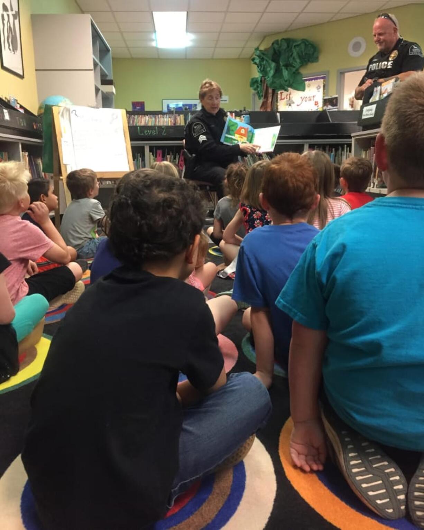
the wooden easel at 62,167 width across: 0.64 m
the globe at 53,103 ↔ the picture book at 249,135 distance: 1.65 m
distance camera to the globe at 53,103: 4.63 m
